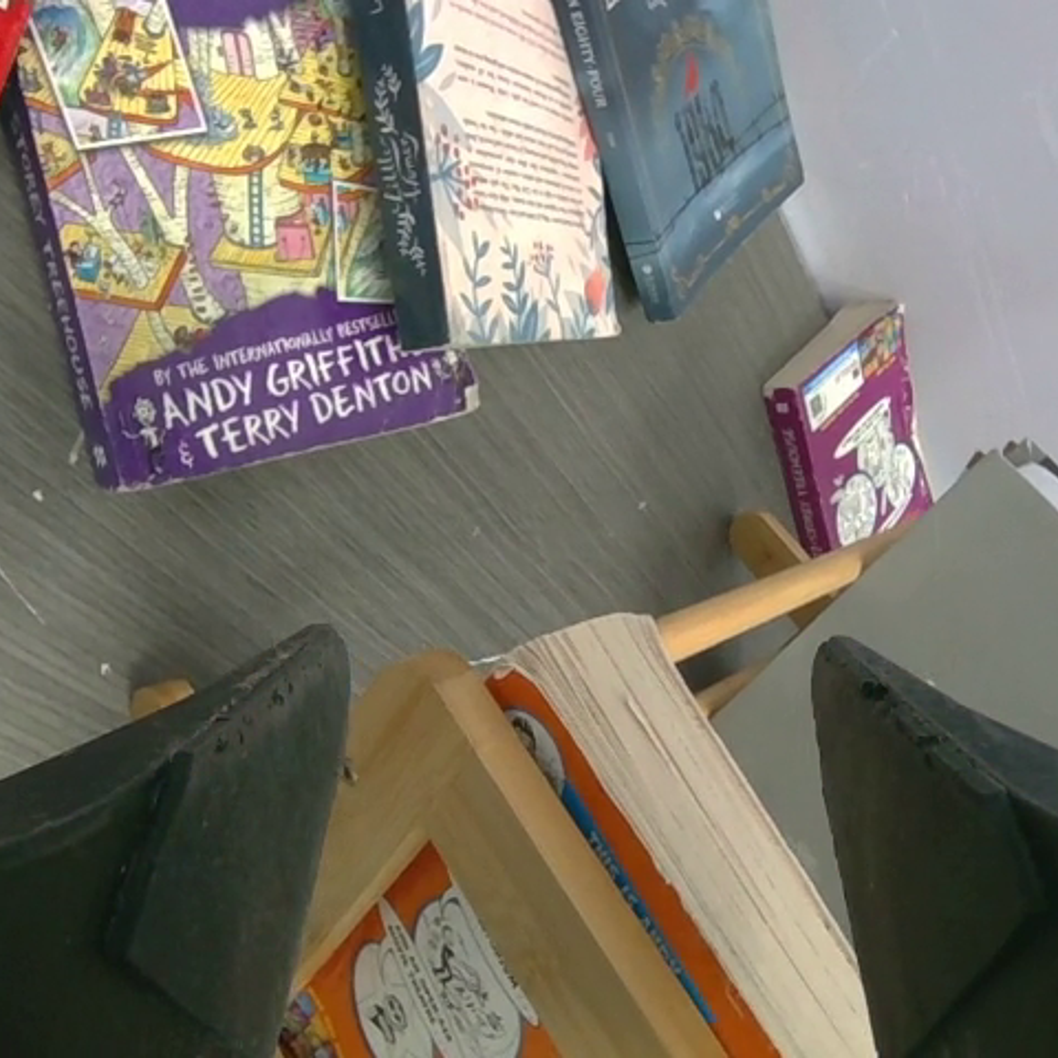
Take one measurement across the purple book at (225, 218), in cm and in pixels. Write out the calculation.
True size ≈ 10.7 cm
Endpoints: (45, 265), (373, 180)
Apparent size = sqrt((373 - 45)^2 + (265 - 180)^2) = 339 px
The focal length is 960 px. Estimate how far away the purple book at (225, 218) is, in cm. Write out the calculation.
Depth = focal length * true size / apparent size = 960 * 10.7 / 339 = 30.3 cm
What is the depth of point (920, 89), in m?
0.495
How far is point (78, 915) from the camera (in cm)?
7.1
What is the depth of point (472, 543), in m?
0.400
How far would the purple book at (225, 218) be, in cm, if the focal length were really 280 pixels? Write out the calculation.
Depth = focal length * true size / apparent size = 280 * 10.7 / 339 = 8.8 cm
